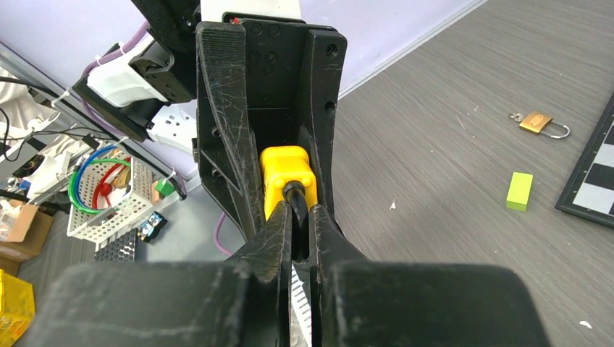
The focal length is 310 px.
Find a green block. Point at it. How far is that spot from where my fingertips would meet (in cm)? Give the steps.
Where the fingertips would meet: at (302, 210), depth ≈ 14.9 cm
Green block: at (518, 191), depth ≈ 44.4 cm
Forward = object depth − fingertip depth = 44.4 − 14.9 = 29.5 cm
Right of the fingertips ≈ 30.4 cm
Down from the fingertips ≈ 0.7 cm
Total distance = √(forward² + right² + down²) = √(29.5² + 30.4² + 0.7²) = 42.4 cm
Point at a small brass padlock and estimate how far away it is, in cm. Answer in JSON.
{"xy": [540, 123], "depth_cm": 49.8}
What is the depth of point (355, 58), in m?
0.79
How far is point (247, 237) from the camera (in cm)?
16.9
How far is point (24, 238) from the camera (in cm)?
233.3
